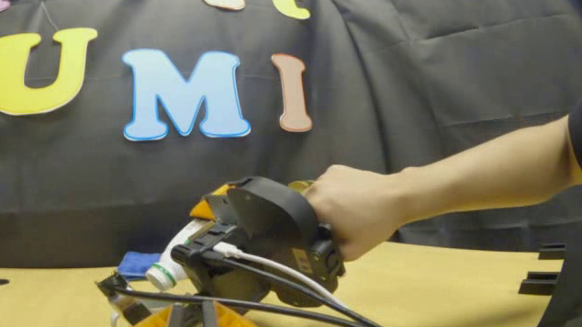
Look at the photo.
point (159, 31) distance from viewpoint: 32.2 inches
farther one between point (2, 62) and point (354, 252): Point (2, 62)
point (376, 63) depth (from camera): 45.5 inches
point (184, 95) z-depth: 32.1 inches
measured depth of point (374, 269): 25.0 inches
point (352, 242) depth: 9.7 inches
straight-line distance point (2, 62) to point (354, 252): 40.2 inches
